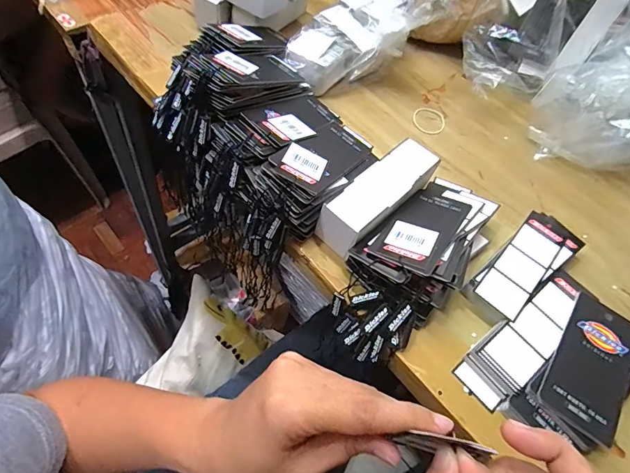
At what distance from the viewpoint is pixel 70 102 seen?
102.9 cm

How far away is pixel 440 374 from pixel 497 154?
0.268 metres

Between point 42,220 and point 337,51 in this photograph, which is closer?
point 337,51

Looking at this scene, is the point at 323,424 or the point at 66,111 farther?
the point at 66,111

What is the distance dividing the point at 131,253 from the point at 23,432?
1.124 metres

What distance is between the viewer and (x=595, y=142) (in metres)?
0.434

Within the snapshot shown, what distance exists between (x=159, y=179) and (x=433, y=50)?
0.521 meters

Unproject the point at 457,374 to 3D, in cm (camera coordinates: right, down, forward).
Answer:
(10.7, 10.4, 30.7)

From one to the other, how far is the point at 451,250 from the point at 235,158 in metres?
0.194

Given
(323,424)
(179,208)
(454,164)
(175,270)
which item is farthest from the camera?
(175,270)

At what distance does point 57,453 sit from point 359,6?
527 mm

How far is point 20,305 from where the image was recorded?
416 millimetres

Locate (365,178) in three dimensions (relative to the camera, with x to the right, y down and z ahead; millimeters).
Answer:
(42, -49, 339)

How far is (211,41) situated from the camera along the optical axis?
38.6 cm

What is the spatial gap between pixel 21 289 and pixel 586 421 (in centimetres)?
54.4

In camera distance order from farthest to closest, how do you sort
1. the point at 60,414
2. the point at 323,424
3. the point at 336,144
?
the point at 336,144 > the point at 60,414 > the point at 323,424

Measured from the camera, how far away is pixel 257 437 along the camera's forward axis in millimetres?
182

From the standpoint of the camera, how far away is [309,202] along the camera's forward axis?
12.25 inches

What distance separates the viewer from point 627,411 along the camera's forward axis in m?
0.318

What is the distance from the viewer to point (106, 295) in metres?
0.772

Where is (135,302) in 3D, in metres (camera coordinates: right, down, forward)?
(-0.453, 0.166, 0.958)

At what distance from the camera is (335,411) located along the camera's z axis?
0.578 ft

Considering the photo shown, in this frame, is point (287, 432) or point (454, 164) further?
point (454, 164)
